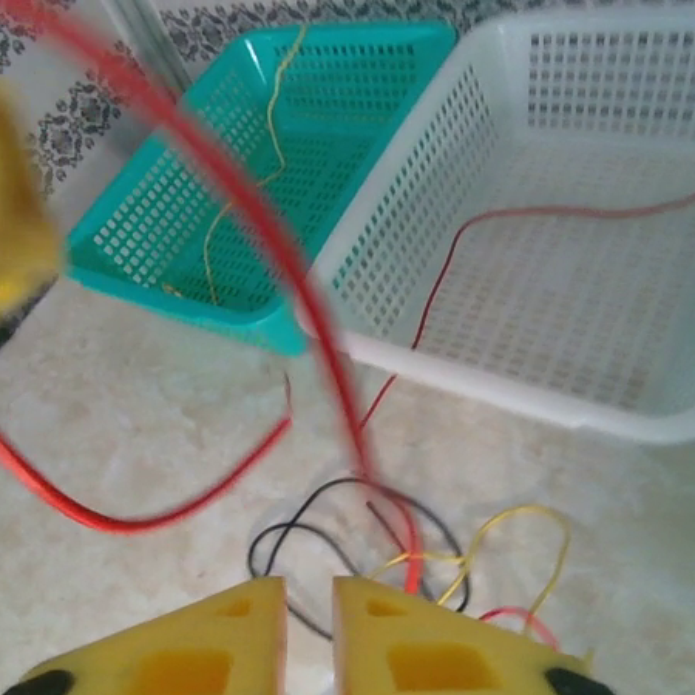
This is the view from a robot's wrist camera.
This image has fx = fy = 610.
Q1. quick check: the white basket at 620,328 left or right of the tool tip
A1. Pretty sure it's right.

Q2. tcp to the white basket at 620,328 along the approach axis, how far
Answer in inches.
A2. Roughly 13.2 inches ahead of the tips.

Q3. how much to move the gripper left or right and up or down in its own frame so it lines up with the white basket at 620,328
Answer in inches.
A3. Move 8.9 inches right and 3.3 inches down.

